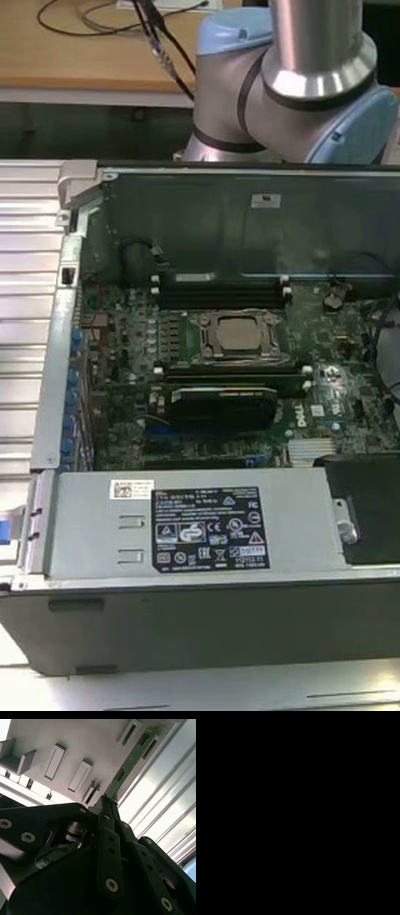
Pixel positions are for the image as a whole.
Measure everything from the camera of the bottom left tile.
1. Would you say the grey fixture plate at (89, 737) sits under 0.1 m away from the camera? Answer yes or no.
no
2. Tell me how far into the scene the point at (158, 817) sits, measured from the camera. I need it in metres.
That's 0.317 m.
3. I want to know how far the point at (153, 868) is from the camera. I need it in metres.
Looks like 0.087 m.
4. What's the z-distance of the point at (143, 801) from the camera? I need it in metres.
Looks like 0.301 m.
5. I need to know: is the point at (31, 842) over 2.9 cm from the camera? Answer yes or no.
yes
